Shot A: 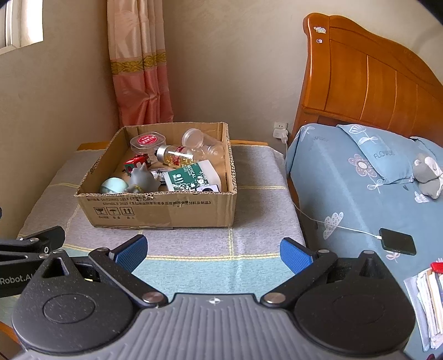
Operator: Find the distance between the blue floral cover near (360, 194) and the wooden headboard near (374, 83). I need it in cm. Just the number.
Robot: 72
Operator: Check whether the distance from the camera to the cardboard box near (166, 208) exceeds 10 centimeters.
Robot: yes
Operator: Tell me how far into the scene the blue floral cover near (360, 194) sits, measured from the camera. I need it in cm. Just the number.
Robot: 56
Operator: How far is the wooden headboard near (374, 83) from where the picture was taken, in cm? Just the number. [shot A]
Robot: 75
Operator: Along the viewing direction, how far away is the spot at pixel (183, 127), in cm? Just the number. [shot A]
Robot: 46
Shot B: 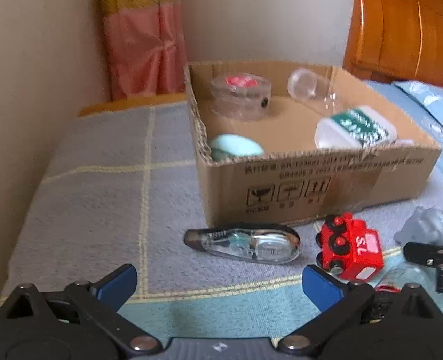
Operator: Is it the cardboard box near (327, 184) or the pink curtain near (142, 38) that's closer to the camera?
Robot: cardboard box
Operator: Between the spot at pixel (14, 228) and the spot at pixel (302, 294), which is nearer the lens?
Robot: spot at pixel (302, 294)
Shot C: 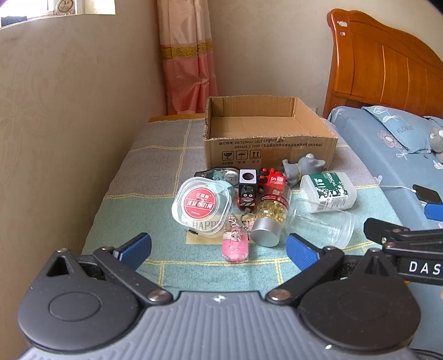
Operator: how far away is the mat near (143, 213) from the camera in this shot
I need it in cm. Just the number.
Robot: 32
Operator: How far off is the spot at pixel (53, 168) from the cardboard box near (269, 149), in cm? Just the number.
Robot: 38
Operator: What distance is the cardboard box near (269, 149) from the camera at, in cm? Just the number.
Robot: 34
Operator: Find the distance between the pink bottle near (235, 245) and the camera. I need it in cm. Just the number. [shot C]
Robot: 25
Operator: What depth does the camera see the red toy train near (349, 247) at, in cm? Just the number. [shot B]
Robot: 17
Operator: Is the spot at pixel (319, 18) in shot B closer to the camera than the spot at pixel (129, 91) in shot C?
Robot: no
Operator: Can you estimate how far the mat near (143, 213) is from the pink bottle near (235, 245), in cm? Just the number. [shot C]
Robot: 16
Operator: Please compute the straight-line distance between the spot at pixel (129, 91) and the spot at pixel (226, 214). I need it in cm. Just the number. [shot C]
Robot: 51
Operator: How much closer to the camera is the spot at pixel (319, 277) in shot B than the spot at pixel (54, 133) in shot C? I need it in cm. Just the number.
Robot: 15
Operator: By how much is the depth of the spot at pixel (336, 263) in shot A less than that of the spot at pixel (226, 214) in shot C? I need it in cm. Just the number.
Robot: 19
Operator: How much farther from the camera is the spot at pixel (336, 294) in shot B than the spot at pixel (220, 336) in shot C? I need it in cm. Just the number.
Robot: 5
